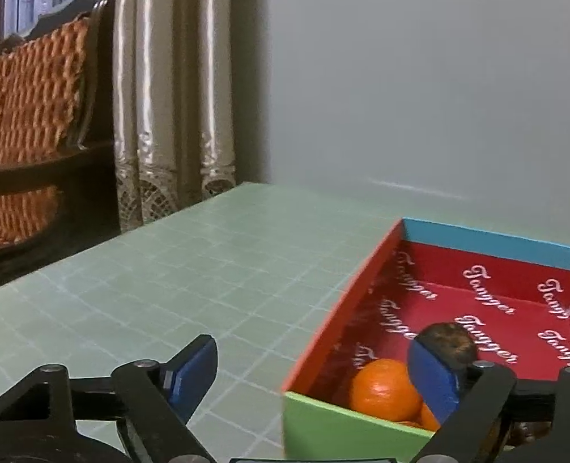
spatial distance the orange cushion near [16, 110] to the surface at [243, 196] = 74.2 centimeters.
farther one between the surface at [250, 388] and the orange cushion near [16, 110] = The orange cushion near [16, 110].
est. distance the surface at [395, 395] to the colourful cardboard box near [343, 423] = 5.2 centimeters.
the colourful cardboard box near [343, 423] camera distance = 14.8 centimeters.
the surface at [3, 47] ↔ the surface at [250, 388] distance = 143.4 centimeters.
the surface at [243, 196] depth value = 62.1 centimeters.
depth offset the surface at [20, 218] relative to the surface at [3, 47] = -21.8 centimeters.
